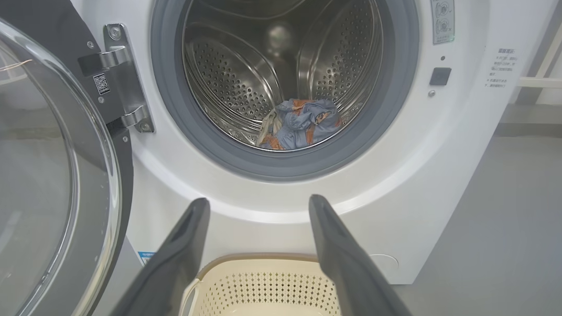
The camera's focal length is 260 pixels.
[request] How much greater is the camera distance to the point at (523, 308) than to the point at (267, 159)?
[reply] About 102 mm further away.
[request] If you stretched a string from the point at (412, 291) straight to the point at (498, 144), how long would it be?
[reply] Just about 907 mm.
[request] Is the point at (422, 62) less than 650 mm away from where the picture was taken? Answer yes or no.
[reply] Yes.
[request] farther from camera: the point at (190, 163) than the point at (412, 291)? Answer yes or no.
[reply] No.
[request] quick q: the point at (498, 144) under 1500 mm from the cam? Answer yes or no.
[reply] Yes.
[request] Determine whether the point at (495, 254) is positioned at a distance of less than 300 mm from the camera. Answer yes or no.
[reply] No.
